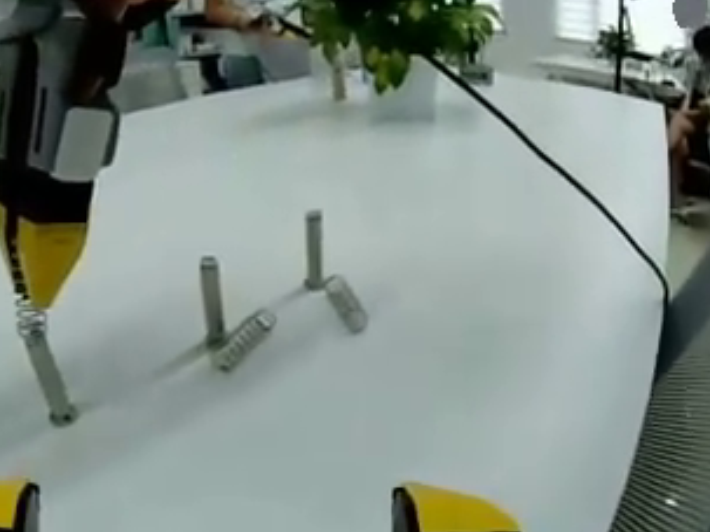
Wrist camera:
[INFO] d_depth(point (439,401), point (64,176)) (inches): 4.1
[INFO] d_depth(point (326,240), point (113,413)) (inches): 8.1
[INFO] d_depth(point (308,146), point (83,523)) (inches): 22.5
